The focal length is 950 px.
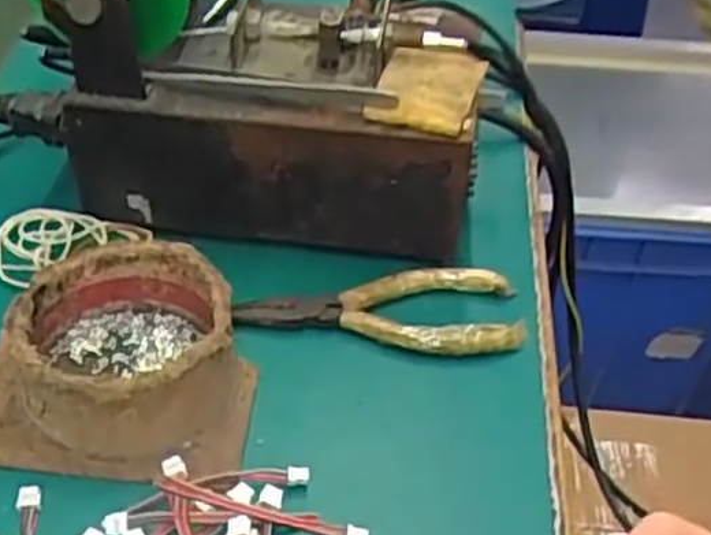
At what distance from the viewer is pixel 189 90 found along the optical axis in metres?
0.41

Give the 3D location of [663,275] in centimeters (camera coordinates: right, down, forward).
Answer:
(36.0, 1.1, 113.9)

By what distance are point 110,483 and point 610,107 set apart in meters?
1.17

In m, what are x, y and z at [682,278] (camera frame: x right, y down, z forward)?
(0.384, 0.014, 1.144)

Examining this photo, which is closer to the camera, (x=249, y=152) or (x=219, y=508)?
(x=219, y=508)

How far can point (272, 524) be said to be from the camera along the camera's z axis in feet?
1.07

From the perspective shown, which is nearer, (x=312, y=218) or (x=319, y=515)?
(x=319, y=515)

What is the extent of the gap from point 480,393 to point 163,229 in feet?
0.55

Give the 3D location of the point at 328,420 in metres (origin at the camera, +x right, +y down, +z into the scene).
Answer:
(-0.010, 0.060, 0.369)

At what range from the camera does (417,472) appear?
35.9 centimetres

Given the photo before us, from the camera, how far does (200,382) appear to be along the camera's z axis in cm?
33.9

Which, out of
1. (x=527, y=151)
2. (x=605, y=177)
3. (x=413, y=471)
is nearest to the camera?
(x=413, y=471)

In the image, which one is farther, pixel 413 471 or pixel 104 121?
pixel 104 121

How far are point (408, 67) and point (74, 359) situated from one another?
0.19m

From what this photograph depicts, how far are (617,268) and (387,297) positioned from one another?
0.76 metres

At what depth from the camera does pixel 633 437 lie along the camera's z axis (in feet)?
3.40

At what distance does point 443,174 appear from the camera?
1.333ft

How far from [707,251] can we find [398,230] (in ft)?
2.62

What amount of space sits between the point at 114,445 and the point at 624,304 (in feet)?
2.98

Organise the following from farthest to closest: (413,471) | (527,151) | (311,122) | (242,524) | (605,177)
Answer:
(605,177), (527,151), (311,122), (413,471), (242,524)

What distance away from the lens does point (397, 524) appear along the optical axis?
0.34 meters

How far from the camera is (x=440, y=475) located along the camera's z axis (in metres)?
0.36

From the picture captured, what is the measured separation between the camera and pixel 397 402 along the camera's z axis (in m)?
0.38
